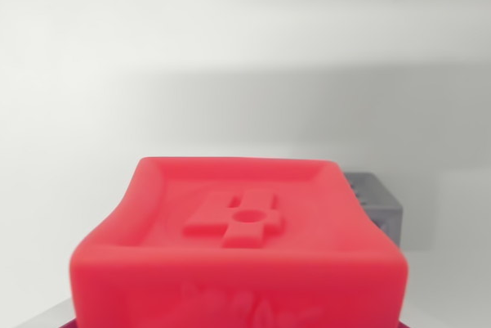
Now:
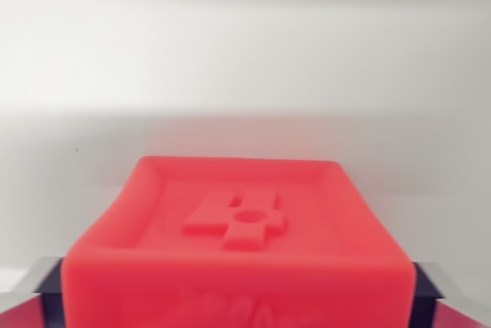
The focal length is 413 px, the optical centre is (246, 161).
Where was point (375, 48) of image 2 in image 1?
out of view
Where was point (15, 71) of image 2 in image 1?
out of view
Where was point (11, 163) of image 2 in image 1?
out of view
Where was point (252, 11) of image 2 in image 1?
out of view
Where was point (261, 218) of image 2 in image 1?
moved
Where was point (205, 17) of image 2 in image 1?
out of view
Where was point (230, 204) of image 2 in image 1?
moved
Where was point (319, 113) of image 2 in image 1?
out of view
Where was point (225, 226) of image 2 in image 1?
moved
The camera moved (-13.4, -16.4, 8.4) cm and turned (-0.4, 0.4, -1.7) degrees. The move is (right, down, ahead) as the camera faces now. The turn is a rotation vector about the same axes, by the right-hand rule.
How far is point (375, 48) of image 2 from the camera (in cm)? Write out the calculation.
Same point in image 1: out of view, so can't triangulate
Estimated depth ≈ 10.4 cm
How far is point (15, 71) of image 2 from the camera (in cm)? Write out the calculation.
Same point in image 1: out of view, so can't triangulate
Estimated depth ≈ 10.6 cm
